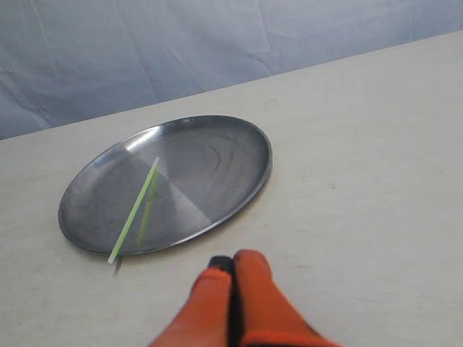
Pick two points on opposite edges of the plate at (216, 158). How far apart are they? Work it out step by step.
Real size: about 25.3 cm
Opposite edges: (60, 230), (269, 141)
Apparent size = sqrt((269 - 60)^2 + (230 - 141)^2) = 227 px
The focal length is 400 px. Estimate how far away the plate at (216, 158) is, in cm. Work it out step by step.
Depth = focal length * real size / apparent size = 400 * 25.3 / 227 = 44.6 cm
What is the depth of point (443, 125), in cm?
43.6
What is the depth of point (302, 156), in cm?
45.6
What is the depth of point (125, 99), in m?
0.820
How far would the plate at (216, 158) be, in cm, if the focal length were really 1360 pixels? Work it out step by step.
Depth = focal length * real size / apparent size = 1360 * 25.3 / 227 = 151.6 cm
